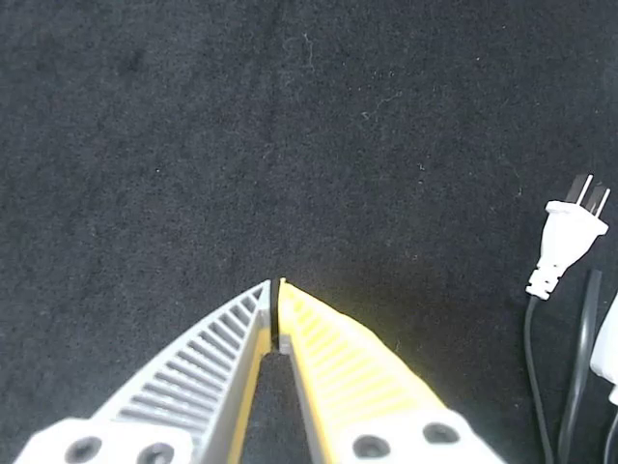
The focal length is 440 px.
Let me know the depth of point (571, 422).

171 mm

i need the depth for the loose plug at (569, 237)

174 mm

Say the depth of point (507, 299).

179 mm

